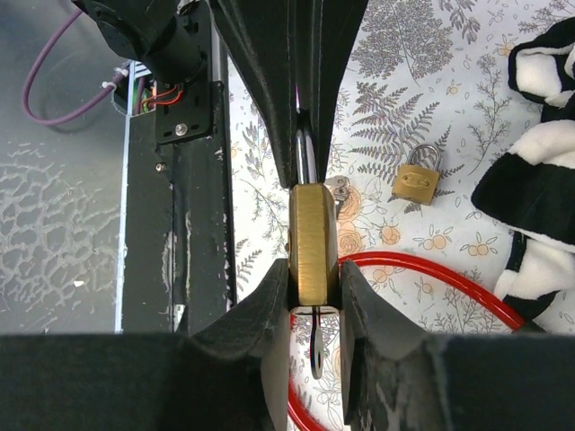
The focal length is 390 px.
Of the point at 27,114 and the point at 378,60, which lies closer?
the point at 378,60

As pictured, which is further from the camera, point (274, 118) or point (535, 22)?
point (535, 22)

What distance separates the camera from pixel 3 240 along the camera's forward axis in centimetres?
49.9

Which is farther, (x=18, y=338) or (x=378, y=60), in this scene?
(x=378, y=60)

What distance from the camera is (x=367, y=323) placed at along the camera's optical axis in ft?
0.276

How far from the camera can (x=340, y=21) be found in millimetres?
114

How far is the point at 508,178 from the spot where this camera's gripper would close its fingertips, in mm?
220

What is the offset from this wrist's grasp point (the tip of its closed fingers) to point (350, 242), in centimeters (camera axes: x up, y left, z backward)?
(-0.6, -4.9, -21.4)

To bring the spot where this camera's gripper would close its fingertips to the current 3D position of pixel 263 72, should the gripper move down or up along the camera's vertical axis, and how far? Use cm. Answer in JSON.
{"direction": "up", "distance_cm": 6.4}

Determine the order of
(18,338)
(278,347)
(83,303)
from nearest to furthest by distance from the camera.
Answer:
(18,338) → (278,347) → (83,303)

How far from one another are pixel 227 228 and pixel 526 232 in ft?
0.905

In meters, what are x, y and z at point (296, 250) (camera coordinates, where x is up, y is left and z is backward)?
(-0.011, -0.003, -0.121)

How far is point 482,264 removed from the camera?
320 millimetres

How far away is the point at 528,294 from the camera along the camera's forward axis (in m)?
0.271

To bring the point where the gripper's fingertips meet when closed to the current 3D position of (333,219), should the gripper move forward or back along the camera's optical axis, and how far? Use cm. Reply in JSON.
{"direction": "back", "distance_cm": 2.2}

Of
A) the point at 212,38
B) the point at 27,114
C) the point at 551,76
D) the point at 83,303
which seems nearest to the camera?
the point at 551,76

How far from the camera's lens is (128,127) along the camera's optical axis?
0.490m

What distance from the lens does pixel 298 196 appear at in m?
0.125

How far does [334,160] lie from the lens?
1.290 ft

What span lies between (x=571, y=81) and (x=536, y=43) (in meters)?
0.052

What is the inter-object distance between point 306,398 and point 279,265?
245 mm

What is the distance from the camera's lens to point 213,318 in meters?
0.382

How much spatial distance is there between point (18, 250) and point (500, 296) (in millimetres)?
524

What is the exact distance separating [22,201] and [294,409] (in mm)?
424

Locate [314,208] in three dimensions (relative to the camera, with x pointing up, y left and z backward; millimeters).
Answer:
(2, -9, -123)

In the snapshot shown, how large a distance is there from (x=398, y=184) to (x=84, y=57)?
0.477m

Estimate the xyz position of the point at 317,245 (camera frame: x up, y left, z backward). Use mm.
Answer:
(-9, -10, -120)
